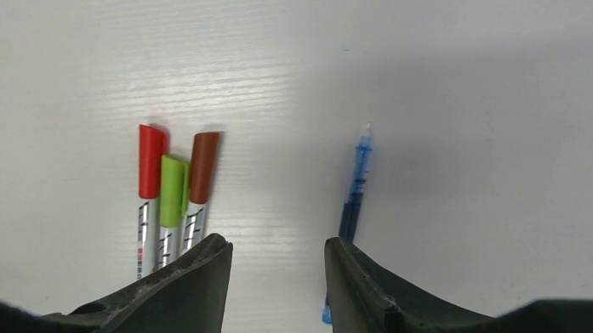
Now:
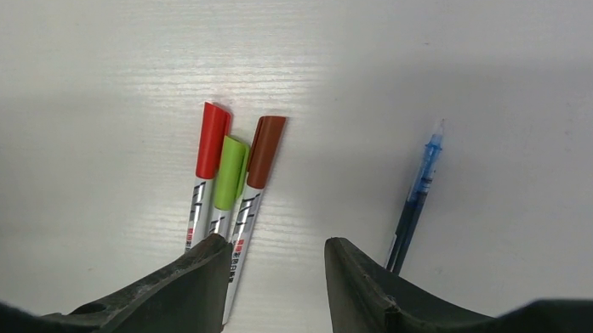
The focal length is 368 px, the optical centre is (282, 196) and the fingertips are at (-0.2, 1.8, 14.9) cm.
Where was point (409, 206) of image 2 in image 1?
[348, 207]
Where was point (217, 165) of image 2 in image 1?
[158, 184]
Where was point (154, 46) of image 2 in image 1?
[84, 74]
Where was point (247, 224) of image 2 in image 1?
[194, 239]
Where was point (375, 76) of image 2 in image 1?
[302, 84]
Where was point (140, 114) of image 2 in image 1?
[79, 141]
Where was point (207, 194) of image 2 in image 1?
[152, 213]
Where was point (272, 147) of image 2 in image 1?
[209, 162]
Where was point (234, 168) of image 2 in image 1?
[175, 186]
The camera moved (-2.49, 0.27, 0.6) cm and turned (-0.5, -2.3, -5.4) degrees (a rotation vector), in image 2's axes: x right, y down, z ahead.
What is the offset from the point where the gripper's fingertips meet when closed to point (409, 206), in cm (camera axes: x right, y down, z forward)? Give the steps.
In image 1: (348, 207)
Lens distortion: small
Corrected for the turn = (348, 207) rotated by (0.5, 2.3, 5.4) degrees = (362, 211)
Disparity in x = 362 - 409 = -47 px
Pixels from centre = 362 - 282 = 80 px
Depth = (focal length × move right - pixels from centre × move ahead) / disparity = (368 × (-2.49) - 80 × 0.6) / (-47) = (-916.32 - 48) / (-47) = -964.32 / (-47) = 20.5 cm
Right of the camera = (x - centre x) × depth / focal length = (409 - 282) × 20.5 / 368 = 7.1 cm
Down from the camera = (y - centre y) × depth / focal length = (206 - 196) × 20.5 / 368 = 0.6 cm
Offset = (right, down, depth) - fingertips = (7.1, 0.6, 20.5) - (-0.2, 1.8, 14.9) = (7.3, -1.2, 5.6) cm
Would closing now pinch that exact spot? no
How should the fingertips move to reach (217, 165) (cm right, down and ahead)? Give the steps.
In image 1: (158, 184)
Lens distortion: small
Corrected for the turn = (158, 184) rotated by (0.5, 2.3, 5.4) degrees = (176, 170)
Disparity in x = 176 - 217 = -41 px
Pixels from centre = 176 - 282 = -106 px
Depth = (focal length × move right - pixels from centre × move ahead) / disparity = (368 × (-2.49) - (-106) × 0.6) / (-41) = (-916.32 - (-63.6)) / (-41) = -852.72 / (-41) = 20.8 cm
Right of the camera = (x - centre x) × depth / focal length = (217 - 282) × 20.8 / 368 = -3.7 cm
Down from the camera = (y - centre y) × depth / focal length = (165 - 196) × 20.8 / 368 = -1.8 cm
Offset = (right, down, depth) - fingertips = (-3.7, -1.8, 20.8) - (-0.2, 1.8, 14.9) = (-3.5, -3.6, 5.9) cm
Would closing now pinch that exact spot? no
